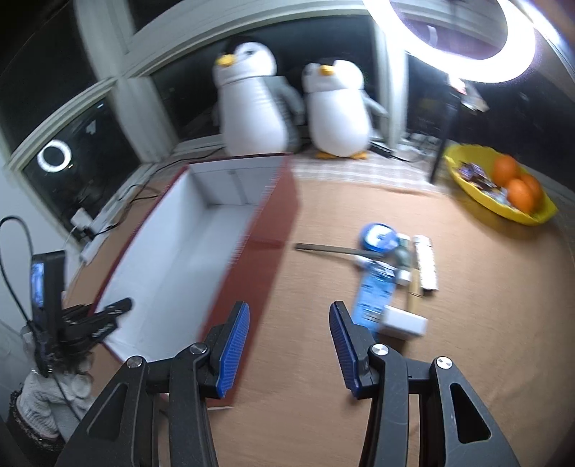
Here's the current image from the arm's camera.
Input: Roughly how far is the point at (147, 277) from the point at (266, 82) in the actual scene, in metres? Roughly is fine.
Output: They're about 0.40 m apart.
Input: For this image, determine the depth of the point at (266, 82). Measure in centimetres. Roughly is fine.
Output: I'd say 34 cm.
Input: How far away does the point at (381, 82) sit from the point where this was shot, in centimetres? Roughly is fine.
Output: The camera is 33 cm from the point at (381, 82).
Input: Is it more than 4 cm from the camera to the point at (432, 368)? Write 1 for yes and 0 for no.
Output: 1
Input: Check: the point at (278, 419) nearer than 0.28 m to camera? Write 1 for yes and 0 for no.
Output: 1
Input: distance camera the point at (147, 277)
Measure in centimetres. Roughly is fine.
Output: 28 cm from the camera.
